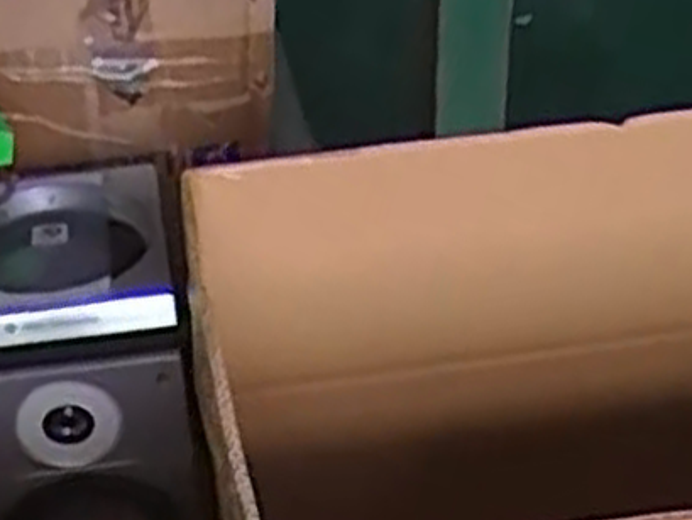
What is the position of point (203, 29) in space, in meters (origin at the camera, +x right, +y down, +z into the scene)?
(-0.114, -0.184, 1.055)

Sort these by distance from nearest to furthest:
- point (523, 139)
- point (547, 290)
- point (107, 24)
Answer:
point (523, 139) < point (547, 290) < point (107, 24)

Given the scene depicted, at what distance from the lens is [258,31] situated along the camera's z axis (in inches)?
40.41

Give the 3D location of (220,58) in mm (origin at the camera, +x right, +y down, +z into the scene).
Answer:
(-98, -157, 1029)

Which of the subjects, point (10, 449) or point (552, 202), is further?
point (10, 449)

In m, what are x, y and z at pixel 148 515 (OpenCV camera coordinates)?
(-0.131, 0.169, 0.845)

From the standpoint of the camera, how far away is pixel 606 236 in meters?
0.736

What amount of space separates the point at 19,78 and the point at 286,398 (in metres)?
0.368

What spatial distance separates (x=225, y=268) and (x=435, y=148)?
5.39 inches

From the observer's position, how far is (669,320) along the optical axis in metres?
0.779

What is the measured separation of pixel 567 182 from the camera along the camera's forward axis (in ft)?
2.326

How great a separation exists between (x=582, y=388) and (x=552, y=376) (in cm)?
2.3

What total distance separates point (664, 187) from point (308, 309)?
210 mm

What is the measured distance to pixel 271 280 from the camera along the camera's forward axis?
72.5 cm

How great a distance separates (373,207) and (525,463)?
213 millimetres

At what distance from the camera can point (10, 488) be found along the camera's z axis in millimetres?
827

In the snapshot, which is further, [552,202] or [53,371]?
[53,371]

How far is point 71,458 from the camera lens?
815 millimetres

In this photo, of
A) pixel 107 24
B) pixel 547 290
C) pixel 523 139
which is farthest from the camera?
pixel 107 24

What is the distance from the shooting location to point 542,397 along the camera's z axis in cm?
79.9

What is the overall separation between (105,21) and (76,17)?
22 mm

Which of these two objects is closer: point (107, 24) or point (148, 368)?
point (148, 368)

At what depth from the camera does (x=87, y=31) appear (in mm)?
979
